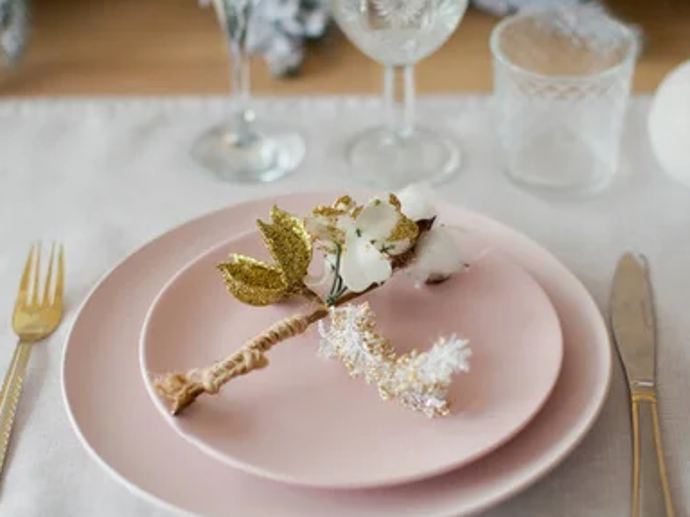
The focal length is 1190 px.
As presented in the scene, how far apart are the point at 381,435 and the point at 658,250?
1.07ft

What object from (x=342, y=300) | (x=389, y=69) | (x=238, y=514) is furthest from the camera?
(x=389, y=69)

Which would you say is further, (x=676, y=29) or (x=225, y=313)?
(x=676, y=29)

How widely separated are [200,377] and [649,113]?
497 mm

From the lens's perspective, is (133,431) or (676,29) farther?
(676,29)

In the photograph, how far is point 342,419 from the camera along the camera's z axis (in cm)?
72

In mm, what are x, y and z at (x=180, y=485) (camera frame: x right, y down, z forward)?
(-95, 131, 689)

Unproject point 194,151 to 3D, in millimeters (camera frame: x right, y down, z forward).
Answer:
(-132, -94, 1052)

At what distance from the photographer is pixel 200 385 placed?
2.36ft

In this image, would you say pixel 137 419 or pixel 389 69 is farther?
pixel 389 69

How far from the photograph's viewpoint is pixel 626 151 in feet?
3.41

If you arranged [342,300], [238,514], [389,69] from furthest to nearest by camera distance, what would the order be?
[389,69]
[342,300]
[238,514]

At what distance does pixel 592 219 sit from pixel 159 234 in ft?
1.12

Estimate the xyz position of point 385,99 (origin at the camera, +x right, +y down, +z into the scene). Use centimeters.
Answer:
(4, -14, 108)

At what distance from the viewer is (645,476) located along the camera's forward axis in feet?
2.34

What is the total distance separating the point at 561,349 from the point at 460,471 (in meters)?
0.11

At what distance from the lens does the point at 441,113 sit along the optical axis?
1.10 m

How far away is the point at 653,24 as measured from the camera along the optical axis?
3.98ft

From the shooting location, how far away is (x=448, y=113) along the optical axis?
110cm

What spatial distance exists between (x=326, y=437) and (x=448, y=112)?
47 cm

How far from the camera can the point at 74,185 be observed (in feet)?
3.32

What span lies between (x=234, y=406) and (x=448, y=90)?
0.50 metres

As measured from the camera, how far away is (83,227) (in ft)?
3.16
